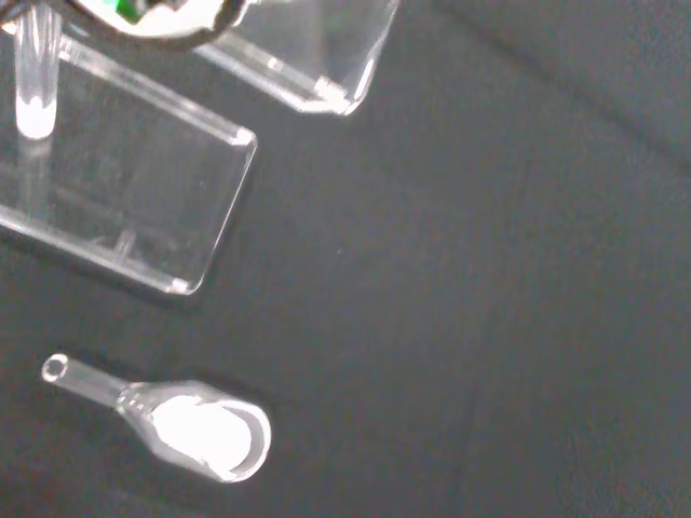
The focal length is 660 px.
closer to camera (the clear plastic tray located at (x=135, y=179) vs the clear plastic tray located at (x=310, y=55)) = the clear plastic tray located at (x=310, y=55)
